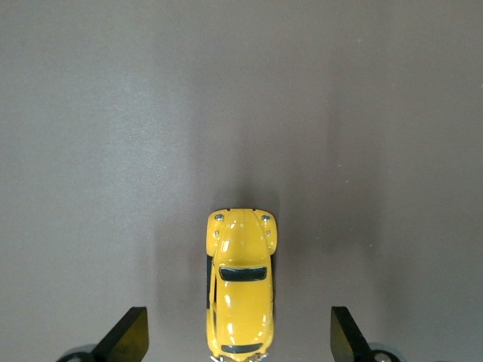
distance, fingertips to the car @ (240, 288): 29 mm
